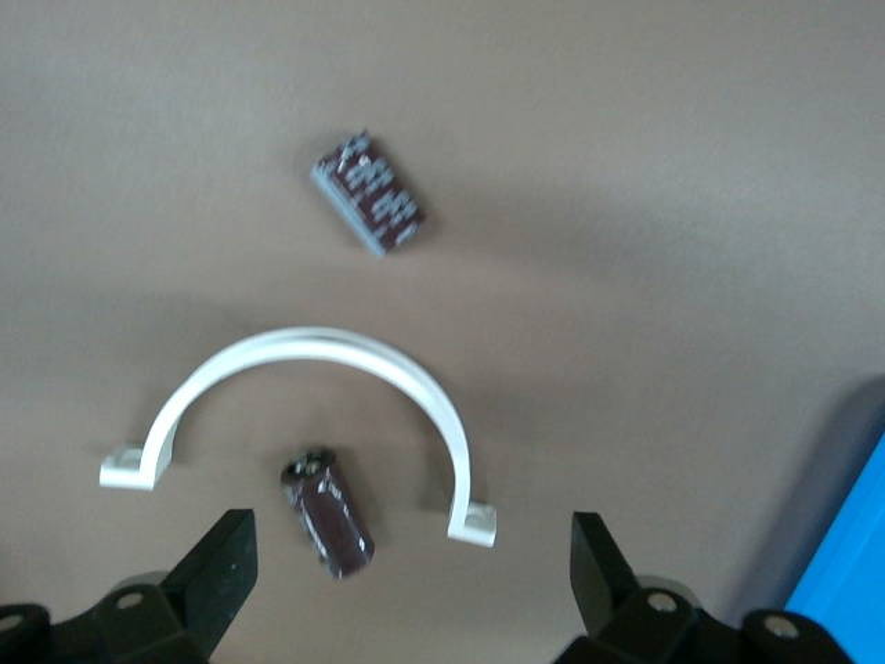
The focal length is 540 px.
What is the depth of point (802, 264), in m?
0.28
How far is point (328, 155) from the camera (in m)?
0.22
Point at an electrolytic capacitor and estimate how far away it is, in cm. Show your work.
Position in the image: (329, 513)
Edge pixels: (303, 457), (353, 572)
Apparent size = sqrt((353 - 303)^2 + (572 - 457)^2) = 125 px
Real size: about 6.6 cm
Depth = focal length * real size / apparent size = 540 * 6.6 / 125 = 28.5 cm
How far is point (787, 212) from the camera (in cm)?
26.8
